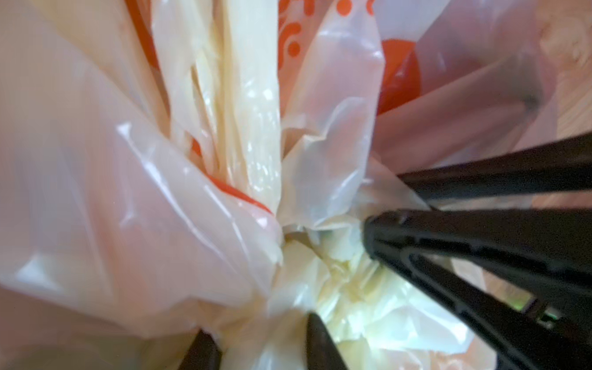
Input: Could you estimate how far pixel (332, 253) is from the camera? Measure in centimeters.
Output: 10.2 centimeters
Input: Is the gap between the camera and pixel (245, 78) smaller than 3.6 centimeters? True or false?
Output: False
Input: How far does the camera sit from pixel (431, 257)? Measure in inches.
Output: 4.1 inches
